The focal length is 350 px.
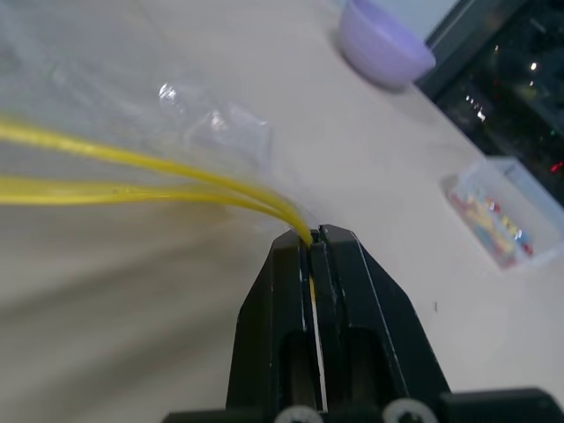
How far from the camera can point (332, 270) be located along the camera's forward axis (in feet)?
0.248

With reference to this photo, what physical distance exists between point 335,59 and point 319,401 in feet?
1.324

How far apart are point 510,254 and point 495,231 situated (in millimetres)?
26

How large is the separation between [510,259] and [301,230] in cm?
30.5

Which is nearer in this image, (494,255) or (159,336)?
(159,336)

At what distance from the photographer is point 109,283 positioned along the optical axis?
0.120 metres

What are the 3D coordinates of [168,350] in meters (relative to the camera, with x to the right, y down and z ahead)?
(-0.037, 0.048, 0.117)

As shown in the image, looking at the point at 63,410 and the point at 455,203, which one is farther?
the point at 455,203

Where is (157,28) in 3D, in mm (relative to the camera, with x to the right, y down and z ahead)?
(-83, -124, 234)

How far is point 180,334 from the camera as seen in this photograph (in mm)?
121

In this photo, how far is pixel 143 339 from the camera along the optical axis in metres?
0.115

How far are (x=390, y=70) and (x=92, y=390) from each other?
1.348ft

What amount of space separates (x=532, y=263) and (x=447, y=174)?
0.122 m

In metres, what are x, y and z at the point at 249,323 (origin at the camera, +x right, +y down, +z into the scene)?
(-0.006, 0.022, 0.067)

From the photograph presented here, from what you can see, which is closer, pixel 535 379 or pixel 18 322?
pixel 18 322

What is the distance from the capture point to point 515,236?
1.063 ft

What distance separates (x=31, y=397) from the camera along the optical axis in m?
0.092

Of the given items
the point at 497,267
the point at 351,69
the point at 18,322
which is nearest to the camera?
the point at 18,322

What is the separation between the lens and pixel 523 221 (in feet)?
1.118

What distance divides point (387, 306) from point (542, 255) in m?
0.401

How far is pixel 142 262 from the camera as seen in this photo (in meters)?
0.129

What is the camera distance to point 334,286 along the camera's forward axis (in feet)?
0.234

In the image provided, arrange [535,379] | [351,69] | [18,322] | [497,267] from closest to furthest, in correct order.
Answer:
[18,322] < [535,379] < [497,267] < [351,69]
